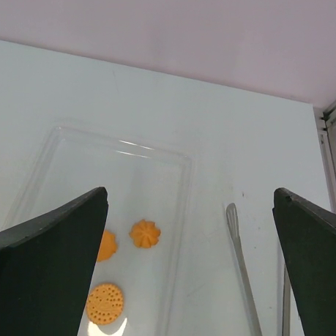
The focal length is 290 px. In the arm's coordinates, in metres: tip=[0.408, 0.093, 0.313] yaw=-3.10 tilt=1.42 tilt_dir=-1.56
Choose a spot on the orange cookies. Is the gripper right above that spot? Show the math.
Orange cookies: at (145, 234)
Spot straight below the gripper: (148, 279)
Offset right in the picture ≈ -0.010 m
Offset up in the picture ≈ 0.059 m
Picture right, in the arm's axes = (cos(yaw), sin(yaw)) = (cos(-3.10), sin(-3.10)) = (-0.999, -0.042)
Picture up, in the arm's axes = (-sin(yaw), cos(yaw)) = (0.042, -0.999)
Move = offset right × picture right + offset up × picture up = -0.010 × (-0.999, -0.042) + 0.059 × (0.042, -0.999) = (0.012, -0.059) m
Goal = tip + move = (0.408, 0.093) + (0.012, -0.059) = (0.420, 0.034) m
Length of the move = √(0.012² + (-0.059)²) = 0.060 m
Lined up (within 0.02 m)? 0.060 ≥ 0.02, so no
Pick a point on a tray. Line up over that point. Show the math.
Tray: at (122, 144)
Spot straight below the gripper: (148, 279)
Offset right in the picture ≈ -0.061 m
Offset up in the picture ≈ 0.213 m
Picture right, in the arm's axes = (cos(yaw), sin(yaw)) = (cos(-3.10), sin(-3.10)) = (-0.999, -0.042)
Picture up, in the arm's axes = (-sin(yaw), cos(yaw)) = (0.042, -0.999)
Move = offset right × picture right + offset up × picture up = -0.061 × (-0.999, -0.042) + 0.213 × (0.042, -0.999) = (0.070, -0.210) m
Goal = tip + move = (0.408, 0.093) + (0.070, -0.210) = (0.478, -0.117) m
Length of the move = √(0.070² + (-0.210)²) = 0.221 m
Lined up before moving (within 0.02 m)? 0.221 ≥ 0.02, so no
